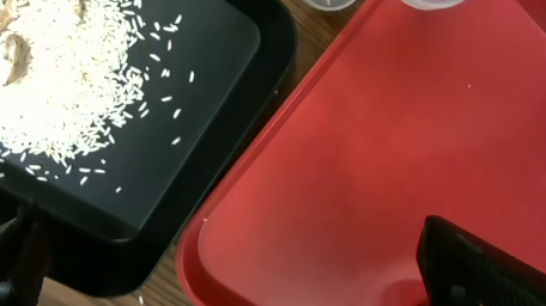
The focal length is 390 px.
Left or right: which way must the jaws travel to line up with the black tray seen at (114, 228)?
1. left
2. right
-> 1
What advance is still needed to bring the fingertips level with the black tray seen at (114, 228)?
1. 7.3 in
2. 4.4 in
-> 2
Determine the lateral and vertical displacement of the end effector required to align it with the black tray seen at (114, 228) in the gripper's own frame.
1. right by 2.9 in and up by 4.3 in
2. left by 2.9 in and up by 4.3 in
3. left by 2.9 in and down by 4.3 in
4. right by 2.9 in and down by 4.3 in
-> 3
